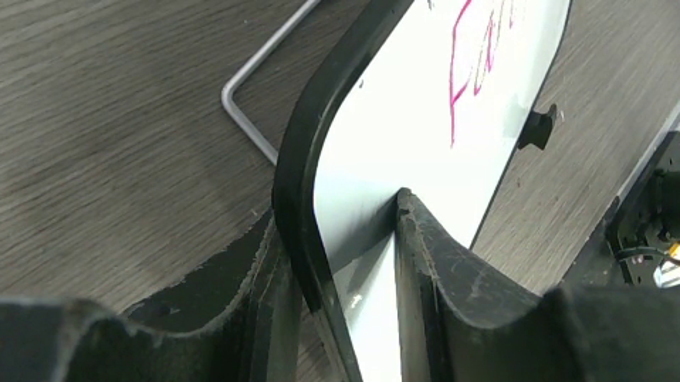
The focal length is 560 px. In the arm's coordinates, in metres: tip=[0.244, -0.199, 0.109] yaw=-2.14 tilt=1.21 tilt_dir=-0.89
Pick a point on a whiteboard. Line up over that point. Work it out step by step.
Whiteboard: pixel (419, 104)
Going straight down, the gripper lands at: (191, 222)
Gap right in the image ≈ 0.002 m
Gap up in the image ≈ 0.023 m
Image right, in the arm's axes = (cos(yaw), sin(yaw)) = (cos(-2.14), sin(-2.14)) = (-0.539, -0.842)
Image up, in the arm's axes = (-sin(yaw), cos(yaw)) = (0.842, -0.539)
Move = gap right · image right + gap up · image up = 0.002 · (-0.539, -0.842) + 0.023 · (0.842, -0.539) = (0.018, -0.014) m
Goal = tip + move = (0.244, -0.199) + (0.018, -0.014) = (0.262, -0.213) m
Length of the move = √(0.018² + (-0.014)²) = 0.023 m
Lined up already (within 0.02 m)? 0.023 ≥ 0.02, so no
